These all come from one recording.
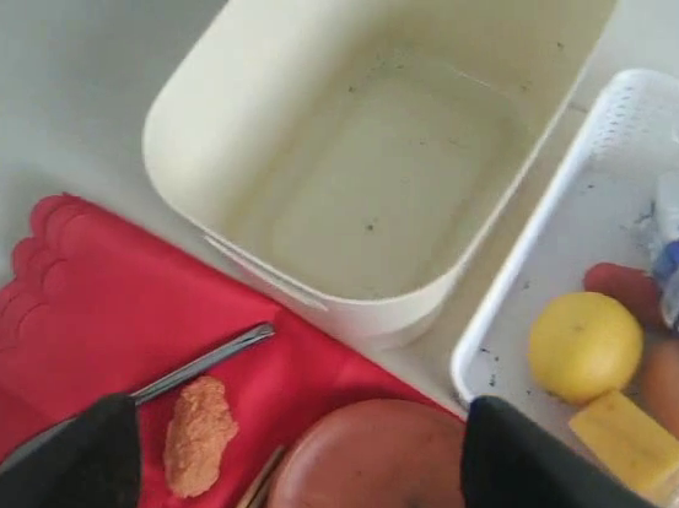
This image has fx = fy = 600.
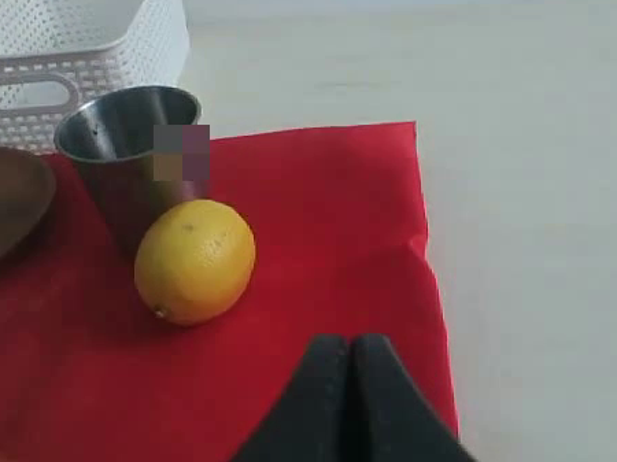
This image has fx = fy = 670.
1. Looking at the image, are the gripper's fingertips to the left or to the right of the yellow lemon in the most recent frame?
Right.
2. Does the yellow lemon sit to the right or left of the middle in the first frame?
Right.
